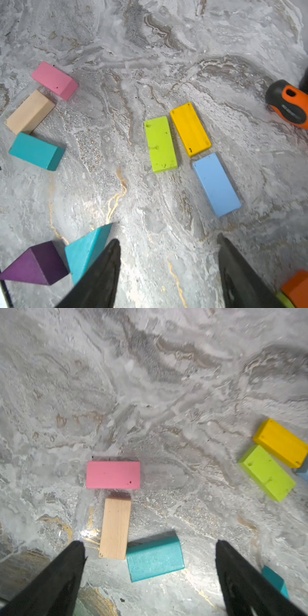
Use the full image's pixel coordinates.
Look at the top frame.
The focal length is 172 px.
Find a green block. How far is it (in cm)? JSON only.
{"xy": [160, 144], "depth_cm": 20.5}
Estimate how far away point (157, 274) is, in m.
0.182
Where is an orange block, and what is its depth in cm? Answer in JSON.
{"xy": [305, 290], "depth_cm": 15.8}
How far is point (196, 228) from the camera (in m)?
0.192
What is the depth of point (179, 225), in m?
0.193
